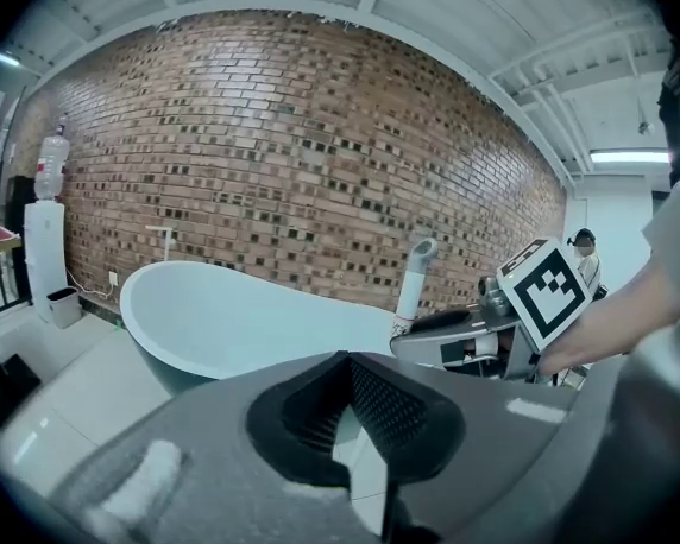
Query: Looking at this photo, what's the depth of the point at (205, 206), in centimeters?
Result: 77.5 cm from the camera.
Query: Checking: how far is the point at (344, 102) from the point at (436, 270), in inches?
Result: I get 46.7 in.
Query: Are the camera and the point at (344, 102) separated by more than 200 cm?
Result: nope
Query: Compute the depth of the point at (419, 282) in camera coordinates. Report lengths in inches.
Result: It's roughly 7.3 in from the lens.
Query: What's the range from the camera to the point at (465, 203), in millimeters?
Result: I'd say 1048 mm.
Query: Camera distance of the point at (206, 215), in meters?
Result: 0.789 m, roughly.
